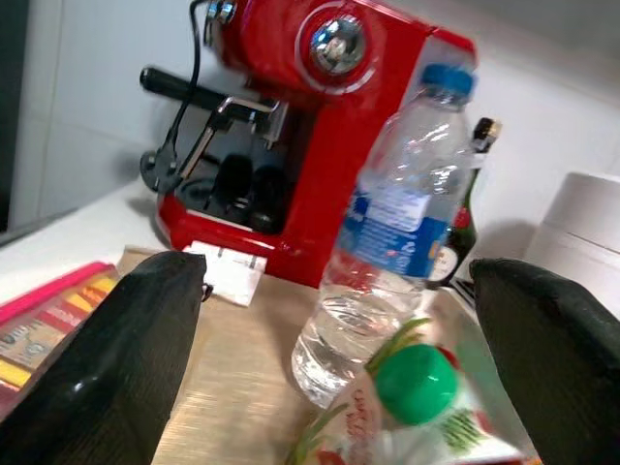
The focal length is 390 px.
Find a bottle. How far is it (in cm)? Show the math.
Pixel: (414, 174)
Opposite edges: (319, 405), (458, 70)
Size in the image = sqrt((458 - 319)^2 + (405 - 70)^2) = 363 px
Real size ≈ 21.7 cm
Distance = focal length * real size / size in the image = 390 * 21.7 / 363 = 23.3 cm
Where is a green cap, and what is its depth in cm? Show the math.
Pixel: (417, 378)
Opposite edges: (384, 407), (448, 361)
Size in the image = sqrt((448 - 384)^2 + (407 - 361)^2) = 79 px
Real size ≈ 3.0 cm
Distance = focal length * real size / size in the image = 390 * 3.0 / 79 = 14.8 cm
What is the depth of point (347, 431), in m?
0.16
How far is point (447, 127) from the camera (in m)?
0.22
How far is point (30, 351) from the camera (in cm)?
14.7
